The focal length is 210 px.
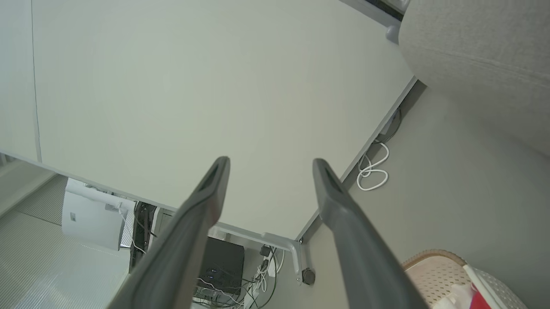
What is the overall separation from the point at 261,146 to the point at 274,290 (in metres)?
0.985

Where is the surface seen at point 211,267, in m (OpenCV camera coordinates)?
(-0.587, 1.092, 2.009)

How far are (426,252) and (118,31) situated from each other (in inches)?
36.65

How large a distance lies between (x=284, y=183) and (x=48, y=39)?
91.9cm

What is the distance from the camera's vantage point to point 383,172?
0.772m

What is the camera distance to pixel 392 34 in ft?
2.014

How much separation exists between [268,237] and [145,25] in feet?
3.222

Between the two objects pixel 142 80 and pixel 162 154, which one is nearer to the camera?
pixel 142 80

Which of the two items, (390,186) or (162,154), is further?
(162,154)

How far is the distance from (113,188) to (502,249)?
1.258m

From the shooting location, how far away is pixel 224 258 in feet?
7.226

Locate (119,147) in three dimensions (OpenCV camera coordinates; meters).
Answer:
(-0.586, -0.025, 0.800)

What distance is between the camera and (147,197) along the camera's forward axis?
932mm

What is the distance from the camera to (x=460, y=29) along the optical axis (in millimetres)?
234

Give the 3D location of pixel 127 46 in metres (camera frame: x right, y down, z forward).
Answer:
(-0.436, -0.322, 0.620)

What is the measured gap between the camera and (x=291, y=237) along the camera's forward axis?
1071 mm

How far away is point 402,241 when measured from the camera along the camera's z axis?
0.603 m

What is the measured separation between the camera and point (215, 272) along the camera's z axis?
6.493ft

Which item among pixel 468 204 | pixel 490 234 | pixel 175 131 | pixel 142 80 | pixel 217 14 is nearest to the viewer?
pixel 490 234

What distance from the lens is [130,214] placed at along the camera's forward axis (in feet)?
3.819

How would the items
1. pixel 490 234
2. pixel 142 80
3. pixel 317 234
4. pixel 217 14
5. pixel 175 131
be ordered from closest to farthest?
pixel 490 234
pixel 217 14
pixel 142 80
pixel 175 131
pixel 317 234

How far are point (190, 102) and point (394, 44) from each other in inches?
26.61

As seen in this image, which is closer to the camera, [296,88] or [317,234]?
[296,88]
